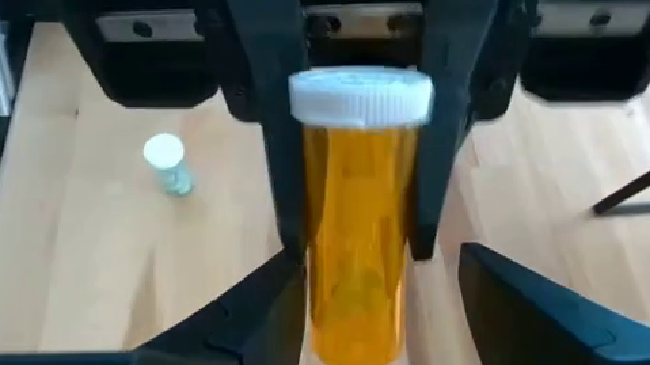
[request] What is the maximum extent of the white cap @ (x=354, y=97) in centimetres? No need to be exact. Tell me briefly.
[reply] around 3 cm
